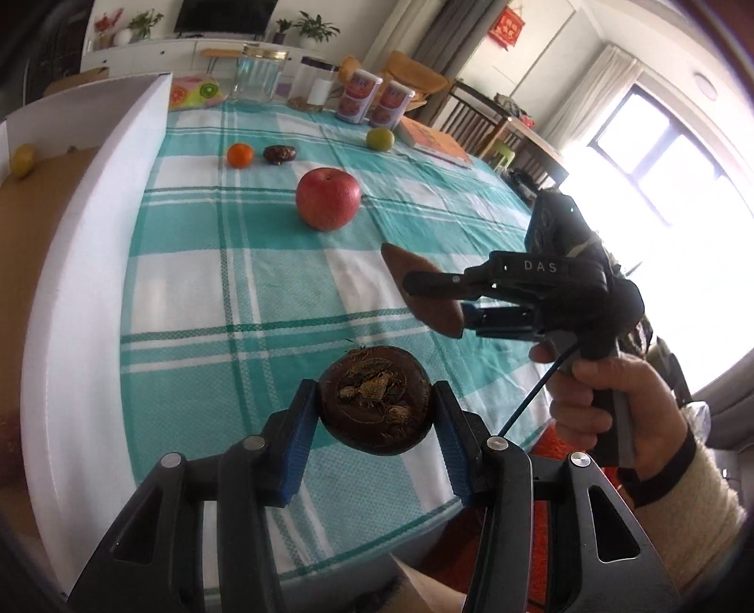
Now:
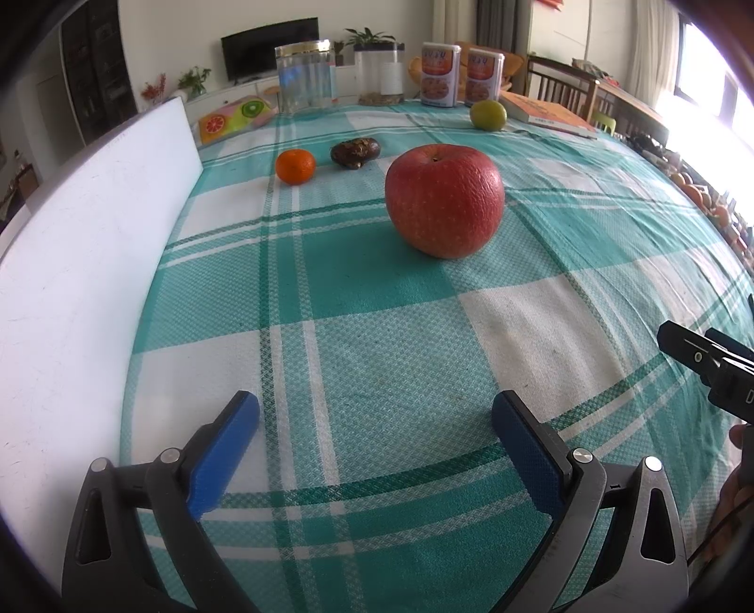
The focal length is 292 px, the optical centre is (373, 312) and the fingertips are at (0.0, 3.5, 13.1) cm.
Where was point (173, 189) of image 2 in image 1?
[153, 149]
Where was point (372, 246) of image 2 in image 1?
[283, 216]
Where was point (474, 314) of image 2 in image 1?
[331, 259]
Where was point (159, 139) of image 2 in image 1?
[156, 110]
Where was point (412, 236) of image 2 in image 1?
[306, 215]
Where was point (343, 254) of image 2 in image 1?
[266, 218]
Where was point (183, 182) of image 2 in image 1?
[155, 144]
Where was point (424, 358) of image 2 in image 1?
[303, 274]
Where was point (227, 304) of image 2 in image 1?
[198, 234]
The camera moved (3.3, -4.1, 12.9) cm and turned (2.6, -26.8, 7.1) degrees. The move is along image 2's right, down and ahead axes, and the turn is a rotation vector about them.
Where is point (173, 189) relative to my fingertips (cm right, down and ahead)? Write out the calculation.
Same point in image 1: (153, 149)
Lens distortion: too large to triangulate
Depth by eye: about 19.4 cm
Right of the camera: about -17.5 cm
Down from the camera: about -10.8 cm
Offset = (right, down, depth) - fingertips = (-17.5, -10.8, 19.4) - (0.0, 3.5, 13.1) = (-17.5, -14.3, 6.3) cm
Is that point where the fingertips would close? no
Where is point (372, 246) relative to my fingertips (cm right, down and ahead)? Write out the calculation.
Same point in image 1: (283, 216)
Lens distortion: too large to triangulate
Depth by eye: about 16.9 cm
Right of the camera = (x - centre x) * depth / focal length = (372 - 373) * 16.9 / 292 = -0.1 cm
Down from the camera = (y - centre y) * depth / focal length = (246 - 312) * 16.9 / 292 = -3.8 cm
Offset = (right, down, depth) - fingertips = (-0.1, -3.8, 16.9) - (0.0, 3.5, 13.1) = (-0.1, -7.3, 3.8) cm
Is that point where the fingertips would close? no
